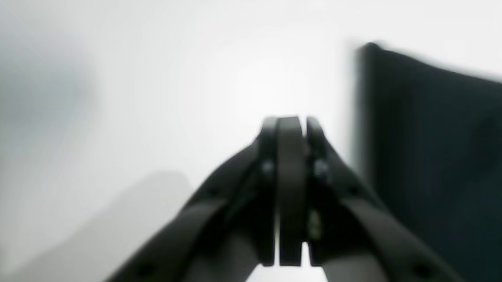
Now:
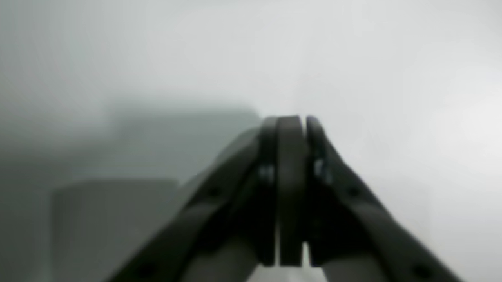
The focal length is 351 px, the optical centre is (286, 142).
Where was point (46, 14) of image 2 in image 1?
out of view
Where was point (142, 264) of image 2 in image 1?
on the gripper
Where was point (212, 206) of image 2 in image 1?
on the gripper
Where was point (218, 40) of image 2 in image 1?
out of view
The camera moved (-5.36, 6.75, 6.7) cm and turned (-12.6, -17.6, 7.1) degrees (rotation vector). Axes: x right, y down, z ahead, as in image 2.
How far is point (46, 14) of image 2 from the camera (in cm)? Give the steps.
Match in image 1: out of view, so can't triangulate
Depth ≈ 12.5 cm
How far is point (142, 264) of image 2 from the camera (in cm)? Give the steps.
Match in image 1: it moves with the camera, so can't triangulate
Depth ≈ 6.3 cm
